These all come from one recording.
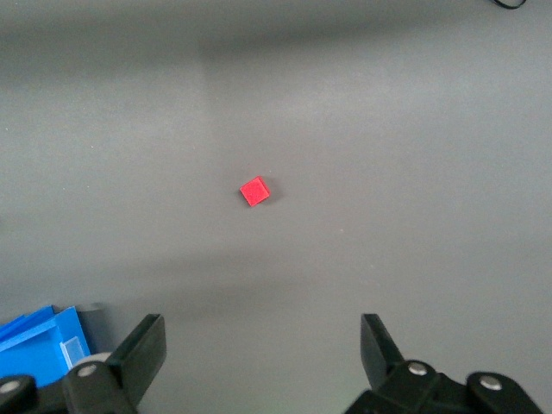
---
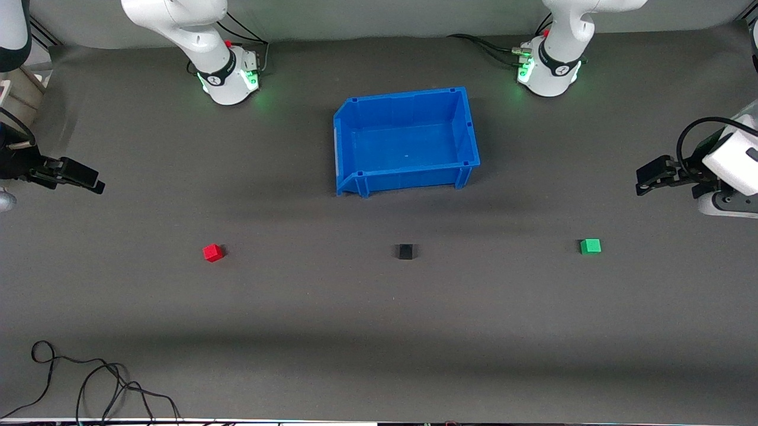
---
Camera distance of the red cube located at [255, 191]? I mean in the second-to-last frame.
It's roughly 0.570 m from the lens.

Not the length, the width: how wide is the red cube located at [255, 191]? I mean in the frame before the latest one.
Around 0.046 m, I'd say.

